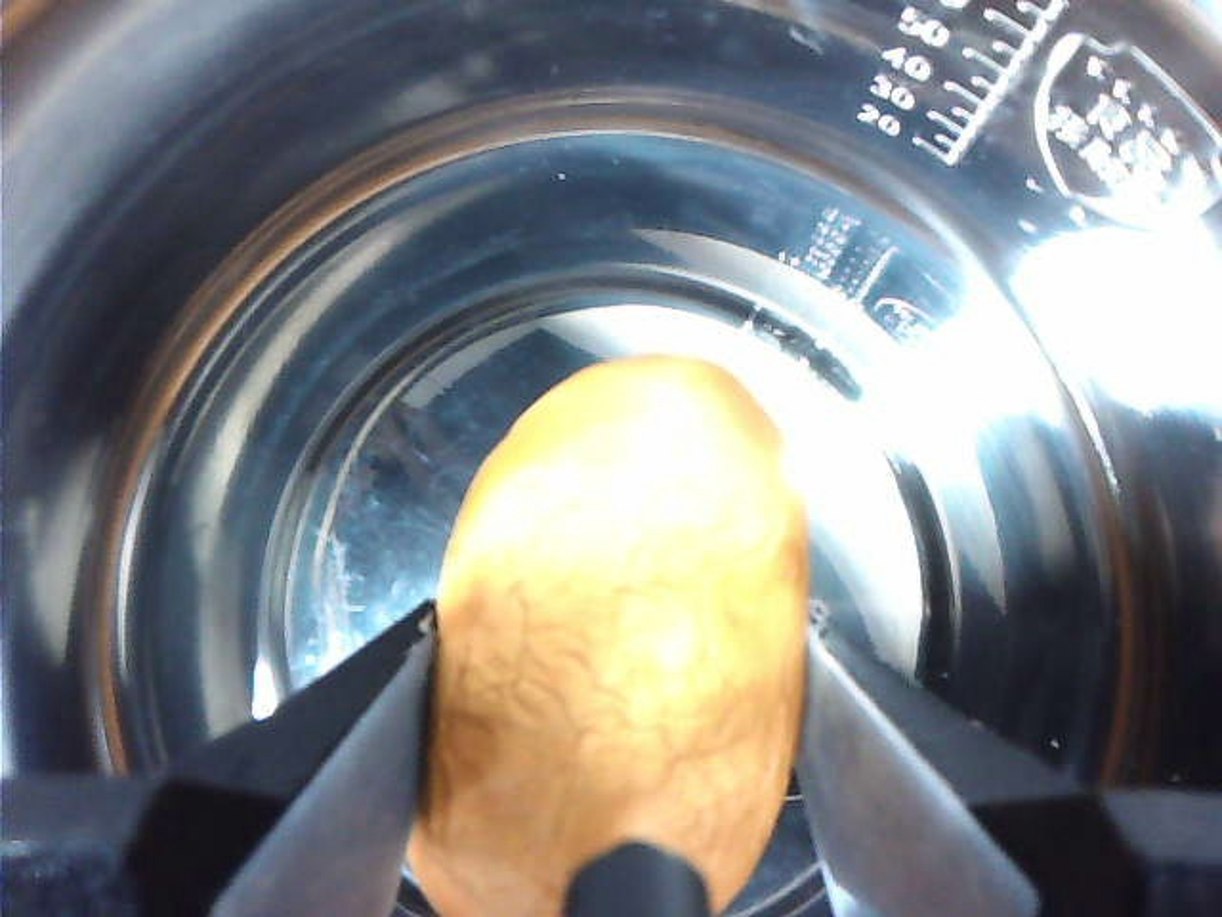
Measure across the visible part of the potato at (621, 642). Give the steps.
Real size ≈ 6.7 cm
Endpoints: (596, 857), (655, 356)
Apparent size = √((655 − 596)² + (857 − 356)²) = 504 px
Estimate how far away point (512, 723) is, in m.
0.104
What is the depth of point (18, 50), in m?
0.104
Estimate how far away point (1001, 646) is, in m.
0.157
